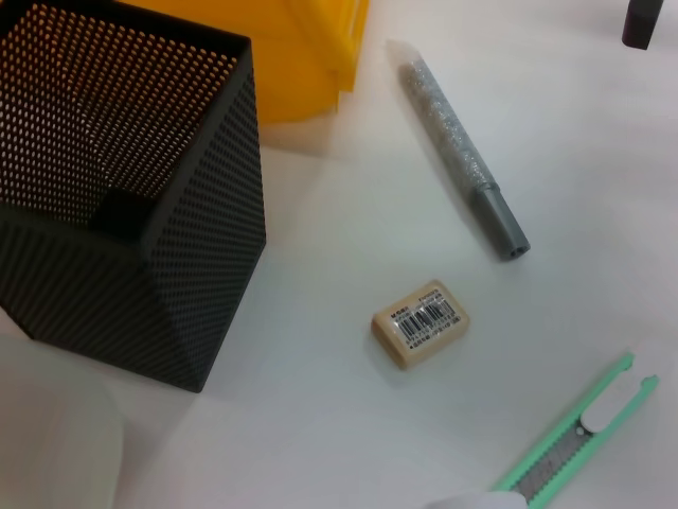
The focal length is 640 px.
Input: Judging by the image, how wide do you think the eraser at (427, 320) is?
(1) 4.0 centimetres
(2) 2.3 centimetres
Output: 2
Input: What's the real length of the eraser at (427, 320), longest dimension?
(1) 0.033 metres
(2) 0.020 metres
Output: 1
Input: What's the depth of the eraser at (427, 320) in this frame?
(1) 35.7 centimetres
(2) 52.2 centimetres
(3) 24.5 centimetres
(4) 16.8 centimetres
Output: 3
